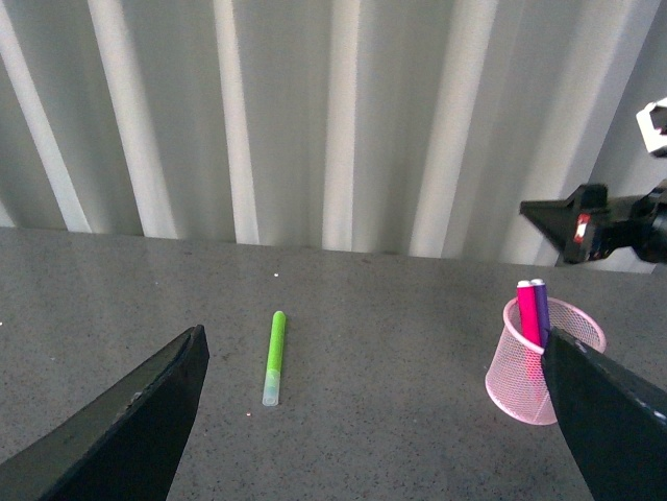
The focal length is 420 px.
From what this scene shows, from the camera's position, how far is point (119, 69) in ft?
1.755

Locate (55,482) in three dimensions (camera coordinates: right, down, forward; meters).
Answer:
(-0.038, 0.031, 0.056)

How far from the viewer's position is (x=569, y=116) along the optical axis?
55.2cm

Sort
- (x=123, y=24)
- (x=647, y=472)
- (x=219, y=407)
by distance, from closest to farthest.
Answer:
1. (x=647, y=472)
2. (x=219, y=407)
3. (x=123, y=24)

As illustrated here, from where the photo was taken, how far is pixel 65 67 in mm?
569

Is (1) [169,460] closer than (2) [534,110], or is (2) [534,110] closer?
(1) [169,460]

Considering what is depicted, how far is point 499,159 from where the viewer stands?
2.035ft

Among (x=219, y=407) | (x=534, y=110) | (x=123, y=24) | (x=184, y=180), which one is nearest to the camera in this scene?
(x=219, y=407)

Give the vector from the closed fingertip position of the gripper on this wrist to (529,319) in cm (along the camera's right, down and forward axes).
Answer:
(16.9, 3.6, 27.4)

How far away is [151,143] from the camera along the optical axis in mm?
596

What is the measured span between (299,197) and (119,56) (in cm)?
31.1

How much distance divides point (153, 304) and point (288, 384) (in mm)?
227

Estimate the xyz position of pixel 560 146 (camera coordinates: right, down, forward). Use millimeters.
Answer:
(315, -153, 574)

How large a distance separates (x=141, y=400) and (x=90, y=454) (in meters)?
0.012

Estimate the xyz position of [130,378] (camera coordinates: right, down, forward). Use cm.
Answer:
(-3.8, 2.3, 7.8)

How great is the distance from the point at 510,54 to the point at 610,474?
56.5 cm

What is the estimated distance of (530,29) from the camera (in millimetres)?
517

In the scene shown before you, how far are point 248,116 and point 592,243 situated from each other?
0.435m

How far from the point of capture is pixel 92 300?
0.546 metres

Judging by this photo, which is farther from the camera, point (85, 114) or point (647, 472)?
point (85, 114)

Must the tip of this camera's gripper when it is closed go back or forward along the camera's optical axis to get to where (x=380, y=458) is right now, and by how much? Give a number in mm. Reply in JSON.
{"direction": "forward", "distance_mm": 269}

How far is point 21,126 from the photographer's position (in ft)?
2.043

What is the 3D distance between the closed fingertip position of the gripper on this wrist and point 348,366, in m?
0.376

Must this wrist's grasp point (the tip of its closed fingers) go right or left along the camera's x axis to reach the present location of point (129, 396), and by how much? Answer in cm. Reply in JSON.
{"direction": "left", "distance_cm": 4.5}

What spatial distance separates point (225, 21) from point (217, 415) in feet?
1.464

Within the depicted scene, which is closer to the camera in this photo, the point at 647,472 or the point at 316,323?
the point at 647,472

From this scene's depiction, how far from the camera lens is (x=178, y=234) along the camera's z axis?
689 millimetres
